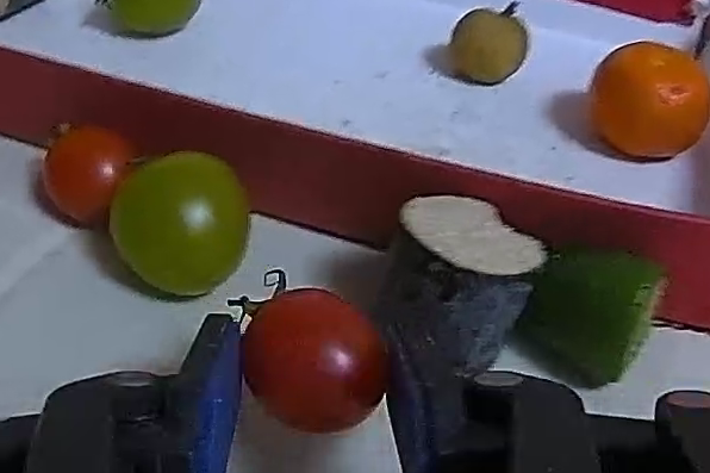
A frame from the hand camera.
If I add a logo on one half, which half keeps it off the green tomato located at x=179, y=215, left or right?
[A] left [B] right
B
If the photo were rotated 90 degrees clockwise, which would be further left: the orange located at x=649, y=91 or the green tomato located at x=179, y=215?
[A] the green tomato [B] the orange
A
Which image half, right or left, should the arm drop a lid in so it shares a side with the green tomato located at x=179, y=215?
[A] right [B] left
B
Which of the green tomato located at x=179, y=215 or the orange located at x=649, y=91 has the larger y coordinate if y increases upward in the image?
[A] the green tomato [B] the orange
B
